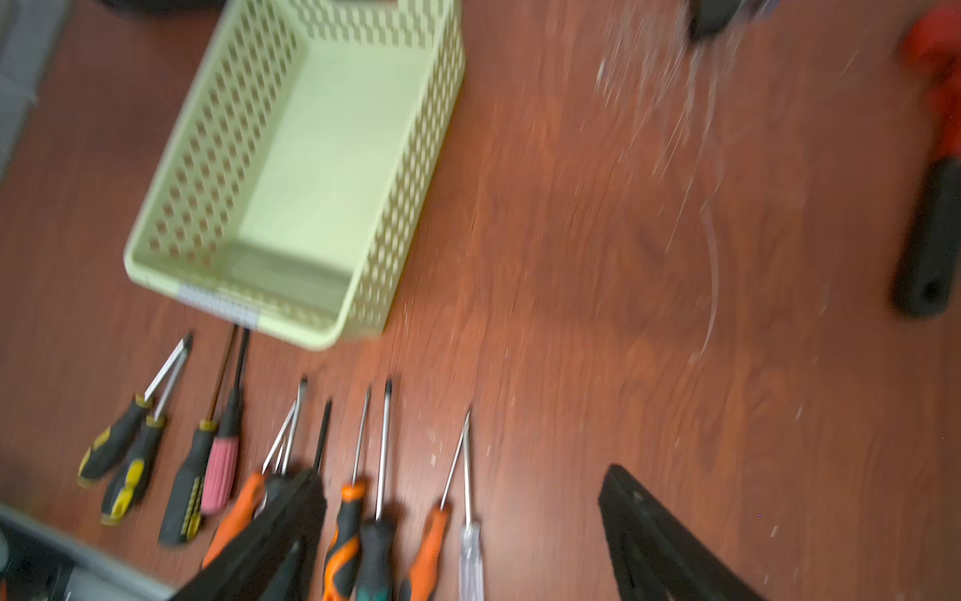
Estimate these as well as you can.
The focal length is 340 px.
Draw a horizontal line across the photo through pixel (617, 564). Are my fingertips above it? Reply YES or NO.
YES
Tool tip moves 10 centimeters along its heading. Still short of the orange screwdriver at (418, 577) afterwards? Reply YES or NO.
NO
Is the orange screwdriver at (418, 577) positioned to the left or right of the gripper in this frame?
left
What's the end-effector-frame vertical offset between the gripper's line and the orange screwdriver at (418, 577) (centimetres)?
19.9 down
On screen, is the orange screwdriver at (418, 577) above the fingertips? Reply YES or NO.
NO
